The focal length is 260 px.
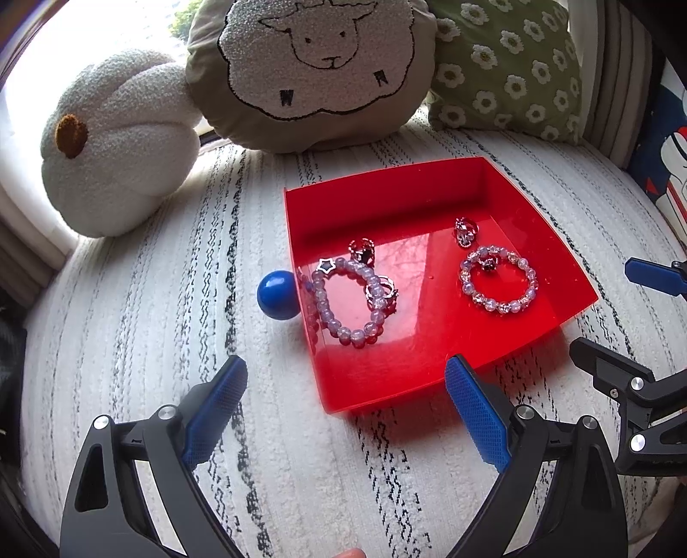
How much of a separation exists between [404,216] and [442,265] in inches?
2.63

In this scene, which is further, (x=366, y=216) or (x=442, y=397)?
(x=366, y=216)

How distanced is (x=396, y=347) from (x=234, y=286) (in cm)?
15.5

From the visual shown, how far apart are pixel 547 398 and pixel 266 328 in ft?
0.765

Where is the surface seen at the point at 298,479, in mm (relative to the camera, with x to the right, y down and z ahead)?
(-30, 130, 141)

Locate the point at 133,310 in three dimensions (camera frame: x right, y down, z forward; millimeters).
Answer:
(-243, 29, 236)

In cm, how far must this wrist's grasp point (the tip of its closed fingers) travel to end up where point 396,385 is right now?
6.3

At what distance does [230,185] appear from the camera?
333 mm

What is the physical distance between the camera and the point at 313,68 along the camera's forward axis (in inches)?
9.17

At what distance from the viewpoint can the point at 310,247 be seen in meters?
0.242

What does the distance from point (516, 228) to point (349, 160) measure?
22.5cm

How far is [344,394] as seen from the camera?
169mm

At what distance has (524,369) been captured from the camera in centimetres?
15.9

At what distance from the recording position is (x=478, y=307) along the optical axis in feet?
0.625

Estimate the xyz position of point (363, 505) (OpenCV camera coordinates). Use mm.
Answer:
(14, 142, 126)

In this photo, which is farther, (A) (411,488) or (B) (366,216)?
(B) (366,216)

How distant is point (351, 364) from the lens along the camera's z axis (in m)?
0.181

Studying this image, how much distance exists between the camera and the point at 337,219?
0.241 meters

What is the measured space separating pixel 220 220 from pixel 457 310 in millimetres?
278

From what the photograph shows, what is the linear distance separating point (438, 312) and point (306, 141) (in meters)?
0.280

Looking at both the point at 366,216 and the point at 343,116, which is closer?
the point at 366,216

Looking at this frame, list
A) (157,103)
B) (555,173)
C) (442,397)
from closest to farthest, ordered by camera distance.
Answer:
(442,397) < (157,103) < (555,173)

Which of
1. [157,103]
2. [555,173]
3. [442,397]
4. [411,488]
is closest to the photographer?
[411,488]

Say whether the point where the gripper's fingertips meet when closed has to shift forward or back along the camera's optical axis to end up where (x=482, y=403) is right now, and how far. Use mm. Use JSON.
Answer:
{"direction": "back", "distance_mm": 58}

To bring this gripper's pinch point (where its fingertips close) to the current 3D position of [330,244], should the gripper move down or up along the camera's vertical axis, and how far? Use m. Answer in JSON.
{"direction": "up", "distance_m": 0.072}

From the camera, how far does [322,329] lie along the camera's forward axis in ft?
0.646

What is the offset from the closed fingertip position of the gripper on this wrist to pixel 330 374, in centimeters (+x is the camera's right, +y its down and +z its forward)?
(-0.8, 2.8, 4.8)
